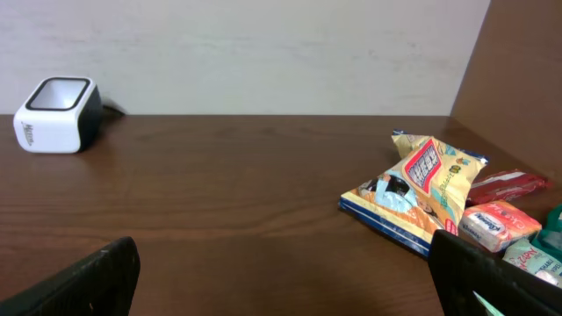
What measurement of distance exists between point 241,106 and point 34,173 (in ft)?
1.173

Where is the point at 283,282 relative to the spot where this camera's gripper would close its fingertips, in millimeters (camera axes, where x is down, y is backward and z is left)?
(85, -177, -5)

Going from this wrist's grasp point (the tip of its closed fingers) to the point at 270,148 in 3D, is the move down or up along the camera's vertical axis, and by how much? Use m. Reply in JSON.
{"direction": "up", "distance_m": 0.049}

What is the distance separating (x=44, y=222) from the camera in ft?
1.022

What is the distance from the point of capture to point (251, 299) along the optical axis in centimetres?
25.5

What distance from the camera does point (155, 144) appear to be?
1.554ft

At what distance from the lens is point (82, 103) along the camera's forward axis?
16.90 inches

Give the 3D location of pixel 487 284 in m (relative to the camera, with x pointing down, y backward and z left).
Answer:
(0.032, -0.070, -0.052)

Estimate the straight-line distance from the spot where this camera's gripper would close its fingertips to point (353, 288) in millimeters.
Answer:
212

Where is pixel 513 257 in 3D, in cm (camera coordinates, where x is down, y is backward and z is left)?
(10.2, -28.4, -23.7)

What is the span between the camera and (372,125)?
60.9cm

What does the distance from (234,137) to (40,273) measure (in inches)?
12.85

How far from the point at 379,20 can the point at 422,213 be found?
1.369 feet

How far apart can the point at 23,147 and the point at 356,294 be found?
0.517 m

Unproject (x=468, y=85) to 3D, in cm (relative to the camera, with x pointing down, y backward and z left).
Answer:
(-15.9, -63.0, -42.4)

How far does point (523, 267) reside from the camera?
0.272 metres

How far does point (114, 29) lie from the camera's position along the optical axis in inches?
19.41

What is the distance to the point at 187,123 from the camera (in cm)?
54.9

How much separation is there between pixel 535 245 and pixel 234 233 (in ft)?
1.080

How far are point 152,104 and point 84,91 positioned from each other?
5.29 inches

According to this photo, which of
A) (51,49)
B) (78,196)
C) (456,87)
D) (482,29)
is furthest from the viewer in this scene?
(456,87)

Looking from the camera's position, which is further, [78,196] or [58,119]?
[58,119]

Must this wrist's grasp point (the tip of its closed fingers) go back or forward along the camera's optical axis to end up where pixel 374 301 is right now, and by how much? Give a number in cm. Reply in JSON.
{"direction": "forward", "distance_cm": 16.7}

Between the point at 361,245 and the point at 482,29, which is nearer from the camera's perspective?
the point at 361,245

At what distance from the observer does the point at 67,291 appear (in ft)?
0.206

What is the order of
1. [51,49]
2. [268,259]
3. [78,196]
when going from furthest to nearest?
[51,49]
[78,196]
[268,259]

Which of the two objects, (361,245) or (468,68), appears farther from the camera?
(468,68)
